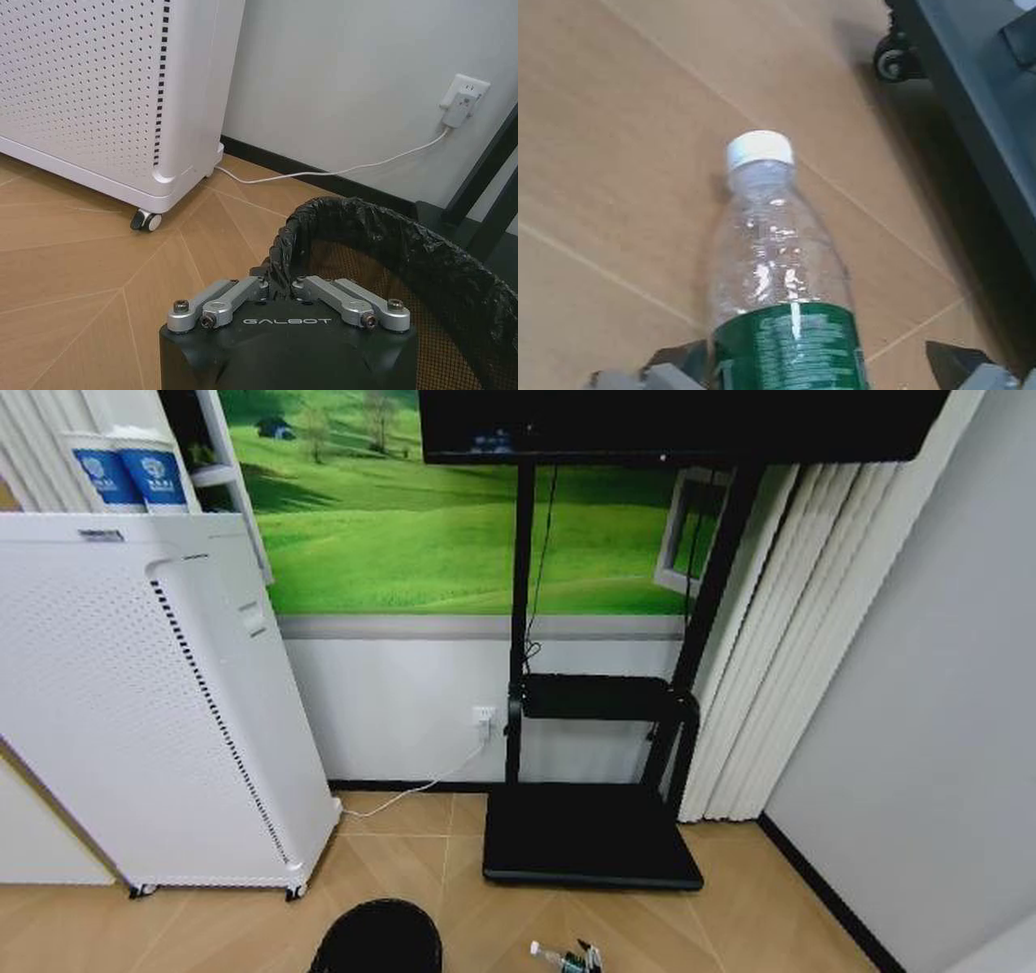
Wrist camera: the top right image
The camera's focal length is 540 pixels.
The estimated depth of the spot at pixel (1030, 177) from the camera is 36.1 centimeters.
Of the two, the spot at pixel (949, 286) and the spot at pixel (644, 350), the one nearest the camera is the spot at pixel (644, 350).
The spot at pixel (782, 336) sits 19.4 centimeters from the camera.
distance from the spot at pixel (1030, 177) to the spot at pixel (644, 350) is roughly 28.0 centimeters
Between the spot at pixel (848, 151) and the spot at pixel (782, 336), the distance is 21.1 centimeters.
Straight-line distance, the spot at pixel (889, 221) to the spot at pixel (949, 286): 6.9 centimeters.
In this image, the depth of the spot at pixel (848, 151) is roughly 38.2 centimeters.
